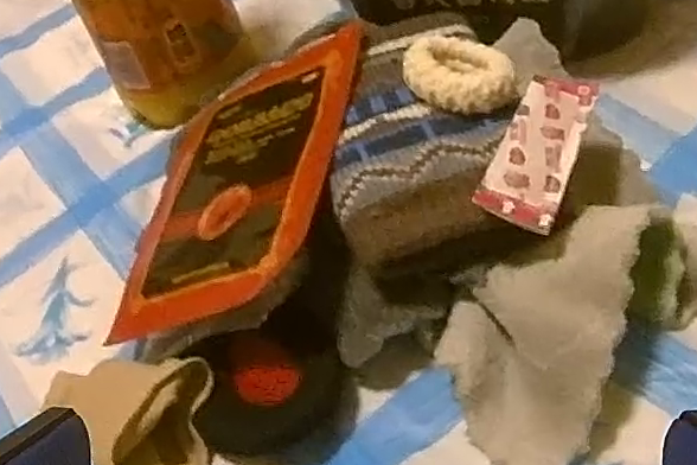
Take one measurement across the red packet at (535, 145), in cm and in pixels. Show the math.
Real size ≈ 2.9 cm
Opposite edges: (506, 133), (574, 163)
Apparent size = √((574 − 506)² + (163 − 133)²) = 74 px
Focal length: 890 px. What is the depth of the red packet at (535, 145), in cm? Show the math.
Distance from the camera = focal length × real size / apparent size = 890 × 2.9 / 74 = 34.9 cm
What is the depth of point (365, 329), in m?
0.347
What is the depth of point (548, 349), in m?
0.312
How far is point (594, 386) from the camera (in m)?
0.300
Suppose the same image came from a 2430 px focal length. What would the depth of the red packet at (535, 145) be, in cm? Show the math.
Distance from the camera = focal length × real size / apparent size = 2430 × 2.9 / 74 = 95.2 cm
